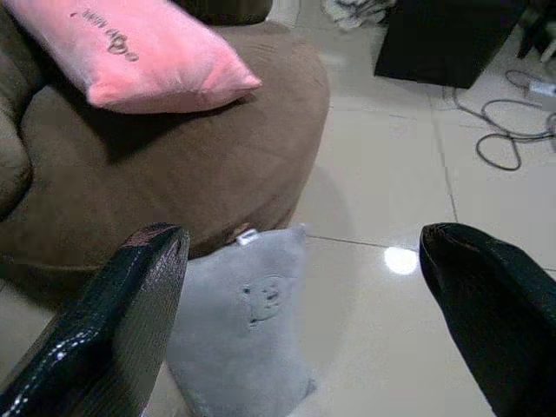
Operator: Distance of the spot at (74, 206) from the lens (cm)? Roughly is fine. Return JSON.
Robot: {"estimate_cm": 49}
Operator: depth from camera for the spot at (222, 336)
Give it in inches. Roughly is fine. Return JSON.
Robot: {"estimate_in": 20}
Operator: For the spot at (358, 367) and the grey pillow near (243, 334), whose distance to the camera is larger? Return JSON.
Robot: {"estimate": "spot at (358, 367)"}
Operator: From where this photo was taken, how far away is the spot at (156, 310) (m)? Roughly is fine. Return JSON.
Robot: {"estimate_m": 0.08}
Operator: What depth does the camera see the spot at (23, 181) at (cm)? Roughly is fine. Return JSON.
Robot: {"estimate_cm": 50}
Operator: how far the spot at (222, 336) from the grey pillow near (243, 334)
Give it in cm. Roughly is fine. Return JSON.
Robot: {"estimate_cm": 3}
